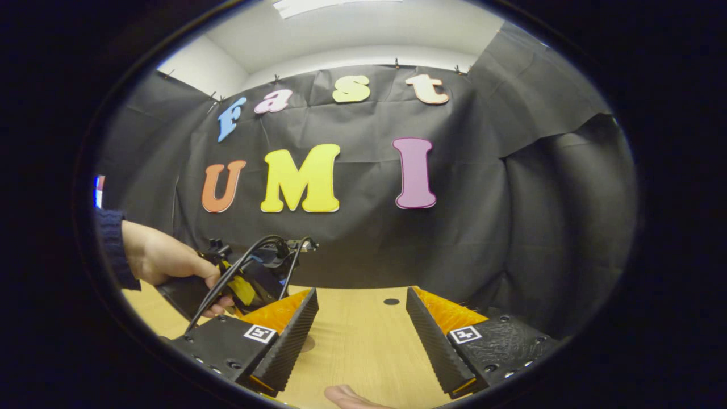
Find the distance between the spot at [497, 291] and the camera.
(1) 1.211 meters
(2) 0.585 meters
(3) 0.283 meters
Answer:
2
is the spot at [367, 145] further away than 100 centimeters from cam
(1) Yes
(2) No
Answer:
2
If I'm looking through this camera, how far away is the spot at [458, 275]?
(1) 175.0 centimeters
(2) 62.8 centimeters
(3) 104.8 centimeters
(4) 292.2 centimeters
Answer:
2
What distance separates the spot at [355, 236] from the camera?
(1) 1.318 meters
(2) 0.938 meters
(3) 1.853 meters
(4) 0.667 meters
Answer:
4
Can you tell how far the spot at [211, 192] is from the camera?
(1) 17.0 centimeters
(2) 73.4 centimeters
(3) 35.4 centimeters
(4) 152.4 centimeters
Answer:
2
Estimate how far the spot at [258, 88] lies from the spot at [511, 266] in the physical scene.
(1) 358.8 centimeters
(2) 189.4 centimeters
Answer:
2
